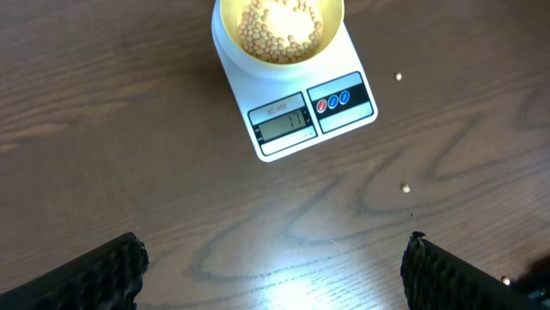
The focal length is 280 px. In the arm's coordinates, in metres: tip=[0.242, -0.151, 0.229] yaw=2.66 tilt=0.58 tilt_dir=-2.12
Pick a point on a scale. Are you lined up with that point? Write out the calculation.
Scale: pixel (304, 102)
Where the gripper would land: (266, 207)
Offset right in the picture ~ 0.042 m
Offset up in the picture ~ 0.120 m
Picture right, in the arm's axes = (cos(yaw), sin(yaw)) = (cos(2.66), sin(2.66)) = (-0.886, 0.463)
Picture up, in the arm's axes = (-sin(yaw), cos(yaw)) = (-0.463, -0.886)
Move = offset right * picture right + offset up * picture up = 0.042 * (-0.886, 0.463) + 0.120 * (-0.463, -0.886) = (-0.093, -0.087) m
New position = tip + move = (0.242, -0.151) + (-0.093, -0.087) = (0.149, -0.238) m
Distance to move = sqrt((-0.093)**2 + (-0.087)**2) = 0.127 m
Lined up (within 0.02 m)? 0.127 >= 0.02, so no
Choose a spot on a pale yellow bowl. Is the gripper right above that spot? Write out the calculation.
Pale yellow bowl: pixel (331, 21)
Where the gripper would land: (266, 207)
Offset right in the picture ~ 0.063 m
Offset up in the picture ~ 0.193 m
Picture right, in the arm's axes = (cos(yaw), sin(yaw)) = (cos(2.66), sin(2.66)) = (-0.886, 0.463)
Picture up, in the arm's axes = (-sin(yaw), cos(yaw)) = (-0.463, -0.886)
Move = offset right * picture right + offset up * picture up = 0.063 * (-0.886, 0.463) + 0.193 * (-0.463, -0.886) = (-0.145, -0.142) m
New position = tip + move = (0.242, -0.151) + (-0.145, -0.142) = (0.097, -0.293) m
Distance to move = sqrt((-0.145)**2 + (-0.142)**2) = 0.203 m
Lined up (within 0.02 m)? 0.203 >= 0.02, so no
